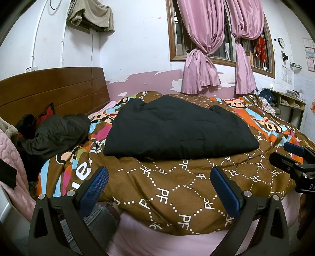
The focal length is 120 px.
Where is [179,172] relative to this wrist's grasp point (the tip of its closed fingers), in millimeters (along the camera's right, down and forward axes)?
(60, 81, 198)

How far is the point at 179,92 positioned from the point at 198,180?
1317mm

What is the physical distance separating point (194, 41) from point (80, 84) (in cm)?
132.9

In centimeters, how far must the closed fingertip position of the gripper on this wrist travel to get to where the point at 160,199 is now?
13.4

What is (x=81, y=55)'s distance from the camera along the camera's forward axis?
0.87 meters

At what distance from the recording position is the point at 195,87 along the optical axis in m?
1.30

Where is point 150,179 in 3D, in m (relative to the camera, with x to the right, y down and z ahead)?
(-0.016, 0.104, 0.254)

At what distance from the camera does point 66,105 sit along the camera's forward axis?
2.322 ft

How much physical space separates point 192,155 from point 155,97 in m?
0.88

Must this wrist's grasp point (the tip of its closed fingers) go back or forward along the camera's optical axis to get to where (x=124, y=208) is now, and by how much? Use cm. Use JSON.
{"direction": "forward", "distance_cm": 7.2}

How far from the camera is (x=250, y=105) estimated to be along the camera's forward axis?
1086 millimetres

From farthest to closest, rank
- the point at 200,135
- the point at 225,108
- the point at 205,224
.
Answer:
the point at 225,108
the point at 200,135
the point at 205,224

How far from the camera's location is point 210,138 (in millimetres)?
312

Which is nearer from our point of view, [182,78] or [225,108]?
[225,108]

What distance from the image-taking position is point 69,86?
2.395ft

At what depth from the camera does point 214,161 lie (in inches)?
13.60

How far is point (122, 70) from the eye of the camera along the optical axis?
4.393 ft

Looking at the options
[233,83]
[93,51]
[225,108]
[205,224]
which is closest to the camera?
[205,224]

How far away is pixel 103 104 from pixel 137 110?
3.673 feet

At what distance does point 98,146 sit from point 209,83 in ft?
4.51

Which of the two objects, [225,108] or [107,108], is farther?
[107,108]

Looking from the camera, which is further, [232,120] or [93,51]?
[93,51]

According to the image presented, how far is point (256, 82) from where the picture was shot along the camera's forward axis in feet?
3.95

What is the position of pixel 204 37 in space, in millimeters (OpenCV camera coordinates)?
(548, -1139, 1035)

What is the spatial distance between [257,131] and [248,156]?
206 millimetres

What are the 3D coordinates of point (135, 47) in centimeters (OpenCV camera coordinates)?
(-28.1, -104.5, 120.4)

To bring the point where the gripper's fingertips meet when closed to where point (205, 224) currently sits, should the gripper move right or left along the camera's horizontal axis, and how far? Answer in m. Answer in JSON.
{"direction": "right", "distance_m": 0.094}
